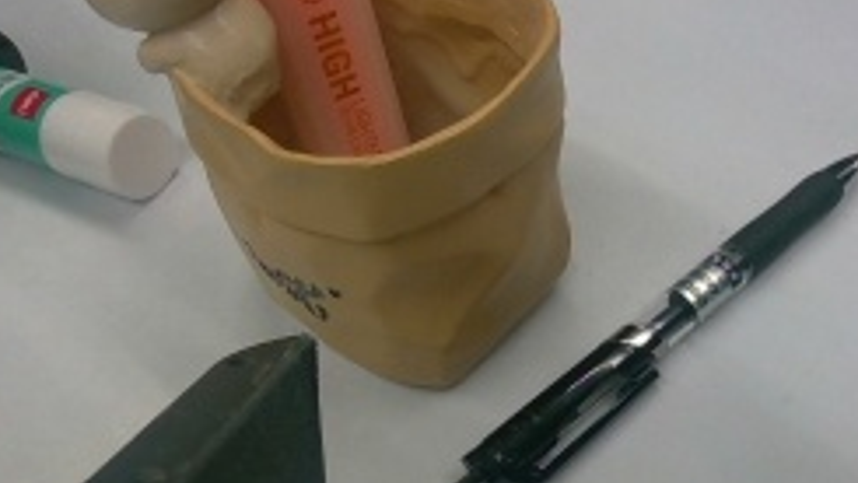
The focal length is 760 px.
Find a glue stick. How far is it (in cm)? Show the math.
Pixel: (68, 131)
Opposite edges: (14, 152), (38, 83)
Span in pixels = √((38 - 14)² + (152 - 83)²) = 73 px
Actual span ≈ 2.1 cm
Distance = focal length · actual span / span in pixels = 760 · 2.1 / 73 = 21.9 cm
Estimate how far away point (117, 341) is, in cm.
19.7
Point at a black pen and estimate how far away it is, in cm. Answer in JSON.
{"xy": [537, 439], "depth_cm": 16.6}
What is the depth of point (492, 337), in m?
0.179
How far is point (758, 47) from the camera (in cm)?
24.8
